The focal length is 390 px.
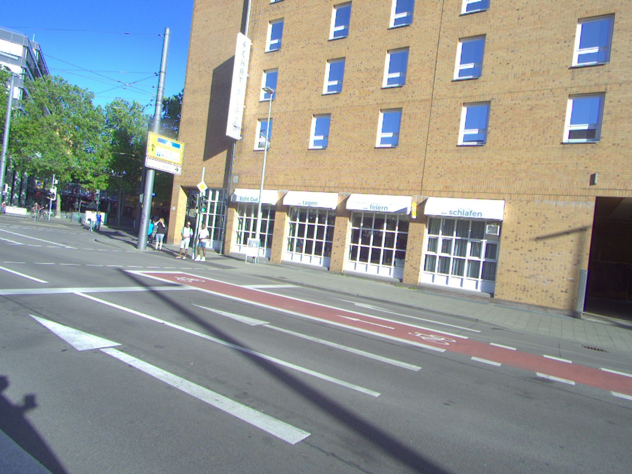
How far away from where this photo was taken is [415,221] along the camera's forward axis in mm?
17311

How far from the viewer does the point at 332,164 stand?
19892 millimetres

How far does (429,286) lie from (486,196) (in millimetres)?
4297

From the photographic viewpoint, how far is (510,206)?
1524cm

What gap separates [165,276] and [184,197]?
50.9 feet

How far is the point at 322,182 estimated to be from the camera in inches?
792

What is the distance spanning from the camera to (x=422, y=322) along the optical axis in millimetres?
9867

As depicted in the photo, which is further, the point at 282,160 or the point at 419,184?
the point at 282,160

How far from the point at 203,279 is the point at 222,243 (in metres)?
10.9

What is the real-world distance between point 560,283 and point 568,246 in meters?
1.35

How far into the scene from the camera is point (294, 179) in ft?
69.3

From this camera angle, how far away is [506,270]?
15.2 metres

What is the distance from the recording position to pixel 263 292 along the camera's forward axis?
11.6 m

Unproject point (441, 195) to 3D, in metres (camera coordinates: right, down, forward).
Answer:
(5.42, -1.73, 16.78)

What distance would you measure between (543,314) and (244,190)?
53.4 ft

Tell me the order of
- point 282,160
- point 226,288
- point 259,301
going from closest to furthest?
point 259,301 → point 226,288 → point 282,160

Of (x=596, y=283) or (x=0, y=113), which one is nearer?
(x=596, y=283)

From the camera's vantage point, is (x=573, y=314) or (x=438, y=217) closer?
(x=573, y=314)

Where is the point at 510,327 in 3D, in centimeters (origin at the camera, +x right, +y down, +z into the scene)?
(556, 249, 1092)

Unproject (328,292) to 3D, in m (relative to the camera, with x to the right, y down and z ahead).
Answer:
(0.44, 1.92, 14.03)

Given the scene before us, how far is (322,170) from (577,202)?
11333mm

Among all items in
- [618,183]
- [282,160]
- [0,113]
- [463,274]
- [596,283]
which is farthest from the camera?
[0,113]

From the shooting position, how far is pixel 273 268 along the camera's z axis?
19.1 metres
